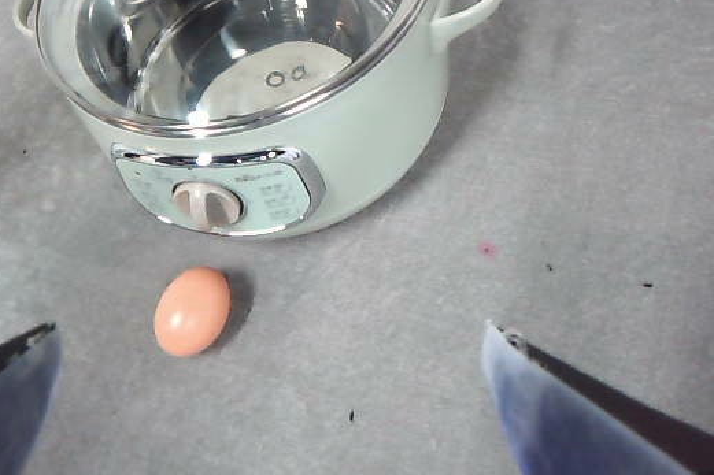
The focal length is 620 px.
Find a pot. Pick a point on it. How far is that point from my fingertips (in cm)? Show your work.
Where the fingertips would meet: pixel (286, 340), depth ≈ 13.4 cm
Pot: pixel (385, 156), depth ≈ 36.4 cm
Forward = object depth − fingertip depth = 36.4 − 13.4 = 23.0 cm
Right of the fingertips ≈ 5.9 cm
Down from the fingertips ≈ -6.4 cm
Total distance = √(forward² + right² + down²) = √(23.0² + 5.9² + (-6.4)²) = 24.6 cm
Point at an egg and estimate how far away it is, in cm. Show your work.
Location: (191, 312)
Edge pixels: (192, 268), (192, 355)
Size in the image = 355 − 268 = 87 px
Real size ≈ 5.3 cm
Depth = focal length × real size / size in the image = 620 × 5.3 / 87 = 37.8 cm
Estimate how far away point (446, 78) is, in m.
0.397
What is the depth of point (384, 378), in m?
0.362
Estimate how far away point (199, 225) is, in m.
0.347
